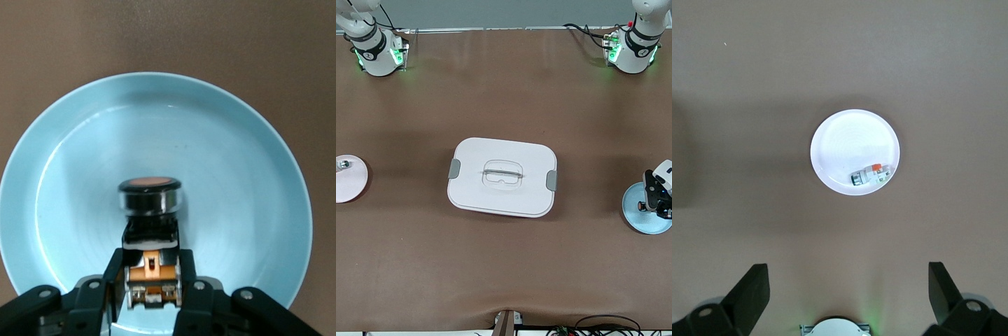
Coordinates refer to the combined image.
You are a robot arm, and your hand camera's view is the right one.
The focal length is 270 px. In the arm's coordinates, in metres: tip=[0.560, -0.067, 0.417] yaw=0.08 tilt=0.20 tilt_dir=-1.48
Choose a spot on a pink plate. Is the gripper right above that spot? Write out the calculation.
Pink plate: at (844, 151)
Where the gripper would land: (858, 134)
Error right in the image ≈ -0.030 m
Error up in the image ≈ -0.036 m
Image right, in the arm's axes = (cos(yaw), sin(yaw)) = (cos(0.08), sin(0.08)) = (0.997, 0.080)
Image up, in the arm's axes = (-sin(yaw), cos(yaw)) = (-0.080, 0.997)
Move = error right × image right + error up × image up = -0.030 × (0.997, 0.080) + (-0.036) × (-0.080, 0.997) = (-0.027, -0.038) m
Goal = tip + move = (0.560, -0.067) + (-0.027, -0.038) = (0.533, -0.105) m
Length of the move = √((-0.027)² + (-0.038)²) = 0.047 m
Lined up (within 0.02 m)? 0.047 ≥ 0.02, so no
